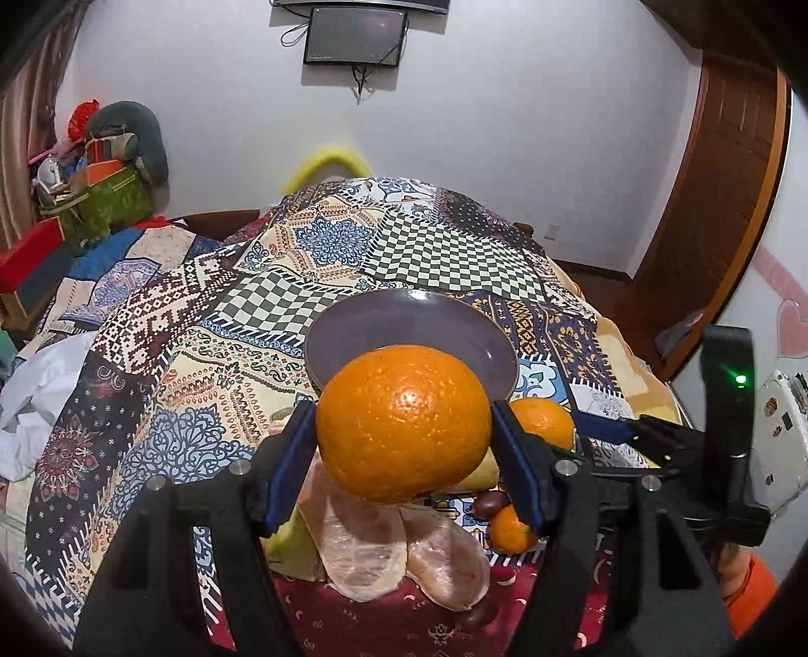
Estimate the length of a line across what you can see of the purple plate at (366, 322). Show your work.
Actual span ≈ 19.6 cm
Edges: (307, 335), (513, 348)
Span in pixels = √((513 − 307)² + (348 − 335)²) = 206 px
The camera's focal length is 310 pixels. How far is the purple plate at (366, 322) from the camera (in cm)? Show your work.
Distance from the camera = focal length × actual span / span in pixels = 310 × 19.6 / 206 = 29.5 cm
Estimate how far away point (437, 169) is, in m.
1.348
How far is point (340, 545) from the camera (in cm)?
12.8
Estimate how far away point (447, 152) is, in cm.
129.6
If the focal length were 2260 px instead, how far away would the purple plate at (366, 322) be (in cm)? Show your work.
Distance from the camera = focal length × actual span / span in pixels = 2260 × 19.6 / 206 = 215.0 cm
